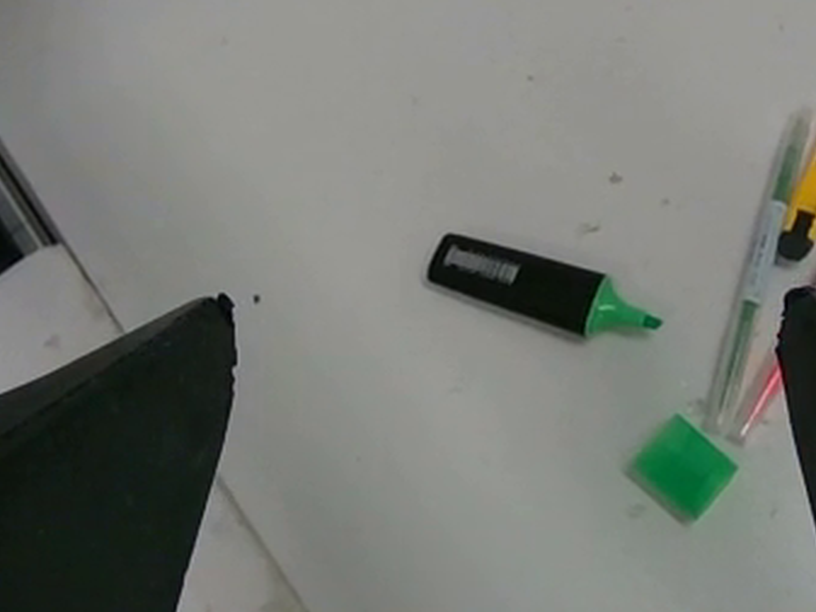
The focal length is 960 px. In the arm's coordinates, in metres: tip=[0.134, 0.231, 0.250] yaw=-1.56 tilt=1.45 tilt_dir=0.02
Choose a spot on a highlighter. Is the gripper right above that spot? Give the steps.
Highlighter: pixel (575, 301)
Going straight down, the gripper lands at: (599, 594)
Offset right in the image: about -0.004 m
Offset up in the image: about 0.107 m
Image right, in the arm's axes = (cos(yaw), sin(yaw)) = (cos(-1.56), sin(-1.56)) = (0.011, -1.000)
Image up, in the arm's axes = (-sin(yaw), cos(yaw)) = (1.000, 0.011)
Move = offset right * image right + offset up * image up = -0.004 * (0.011, -1.000) + 0.107 * (1.000, 0.011) = (0.107, 0.005) m
Goal = tip + move = (0.134, 0.231) + (0.107, 0.005) = (0.241, 0.236) m
Length of the move = sqrt(0.107^2 + 0.005^2) = 0.107 m
Lined up (within 0.02 m)? 0.107 >= 0.02, so no
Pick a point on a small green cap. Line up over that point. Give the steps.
Small green cap: pixel (676, 465)
Going straight down, the gripper lands at: (599, 594)
Offset right in the image: about 0.031 m
Offset up in the image: about 0.042 m
Image right, in the arm's axes = (cos(yaw), sin(yaw)) = (cos(-1.56), sin(-1.56)) = (0.011, -1.000)
Image up, in the arm's axes = (-sin(yaw), cos(yaw)) = (1.000, 0.011)
Move = offset right * image right + offset up * image up = 0.031 * (0.011, -1.000) + 0.042 * (1.000, 0.011) = (0.042, -0.031) m
Goal = tip + move = (0.134, 0.231) + (0.042, -0.031) = (0.176, 0.200) m
Length of the move = sqrt(0.042^2 + (-0.031)^2) = 0.052 m
Lined up before the move (within 0.02 m)? 0.052 >= 0.02, so no
